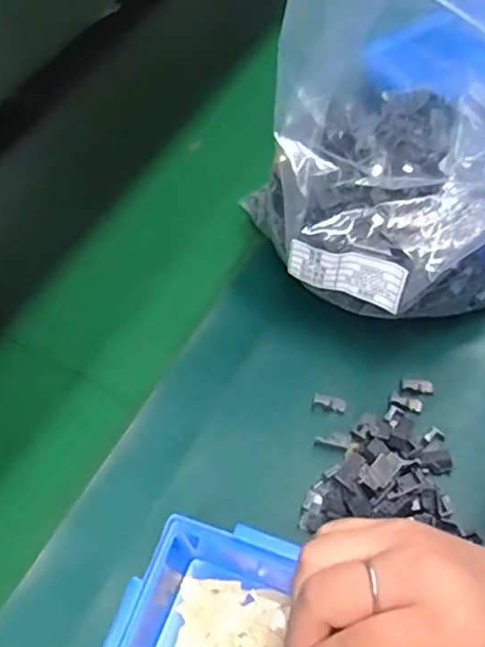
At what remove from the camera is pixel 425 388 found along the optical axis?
41.6 centimetres

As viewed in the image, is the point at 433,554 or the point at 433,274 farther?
the point at 433,274

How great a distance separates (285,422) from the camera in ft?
1.352

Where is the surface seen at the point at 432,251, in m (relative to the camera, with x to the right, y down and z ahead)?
(0.107, -0.041, 0.351)

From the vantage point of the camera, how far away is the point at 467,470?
38.9 centimetres

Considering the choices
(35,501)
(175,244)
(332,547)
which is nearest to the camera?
(332,547)

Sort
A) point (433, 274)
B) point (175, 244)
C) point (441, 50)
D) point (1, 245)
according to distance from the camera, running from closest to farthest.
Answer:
point (433, 274), point (441, 50), point (175, 244), point (1, 245)

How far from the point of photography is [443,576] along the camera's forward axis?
238 mm

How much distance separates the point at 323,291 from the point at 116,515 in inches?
7.55

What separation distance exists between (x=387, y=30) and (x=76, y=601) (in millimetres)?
419

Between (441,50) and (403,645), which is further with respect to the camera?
(441,50)

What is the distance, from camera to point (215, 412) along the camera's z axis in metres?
0.416

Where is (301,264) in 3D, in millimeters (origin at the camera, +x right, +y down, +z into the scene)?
(36, -37, 384)

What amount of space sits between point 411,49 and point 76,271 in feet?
1.042

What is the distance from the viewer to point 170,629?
0.345m

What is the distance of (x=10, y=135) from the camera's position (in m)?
0.600

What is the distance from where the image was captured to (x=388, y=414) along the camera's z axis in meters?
0.406

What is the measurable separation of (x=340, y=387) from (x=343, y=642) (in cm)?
19.8

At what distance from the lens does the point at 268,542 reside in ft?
0.998

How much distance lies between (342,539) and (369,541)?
0.012m

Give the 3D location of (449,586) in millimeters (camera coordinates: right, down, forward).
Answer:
(78, 100, 235)

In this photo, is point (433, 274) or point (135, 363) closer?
point (433, 274)

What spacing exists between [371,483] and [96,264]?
0.303m
